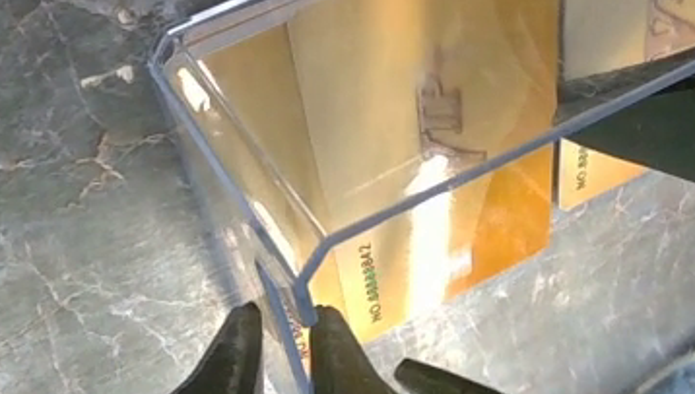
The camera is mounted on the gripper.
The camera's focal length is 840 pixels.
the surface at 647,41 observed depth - 190 mm.
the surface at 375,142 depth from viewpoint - 164 mm.
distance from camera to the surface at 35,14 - 128 mm.
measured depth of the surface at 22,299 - 157 mm.
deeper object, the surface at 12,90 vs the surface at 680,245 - The surface at 680,245.
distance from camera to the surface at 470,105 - 173 mm.
